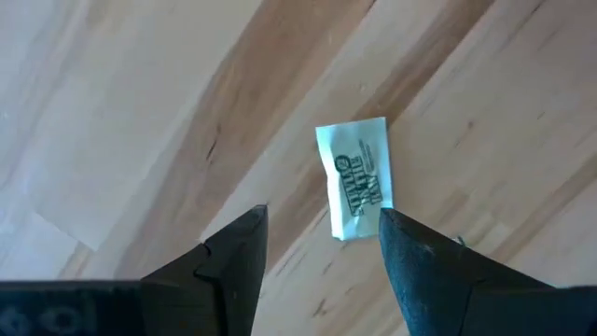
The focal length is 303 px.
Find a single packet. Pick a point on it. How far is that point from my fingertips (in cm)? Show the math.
Where the fingertips would meet: at (328, 224), depth ≈ 11.0 cm
Single packet: at (356, 177), depth ≈ 15.8 cm
Ahead = object depth − fingertip depth = 15.8 − 11.0 = 4.8 cm
Right of the fingertips ≈ 1.9 cm
Down from the fingertips ≈ -1.6 cm
Distance = √(ahead² + right² + down²) = √(4.8² + 1.9² + (-1.6)²) = 5.4 cm
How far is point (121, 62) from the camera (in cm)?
15.7
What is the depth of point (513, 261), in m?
0.163
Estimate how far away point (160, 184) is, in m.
0.169
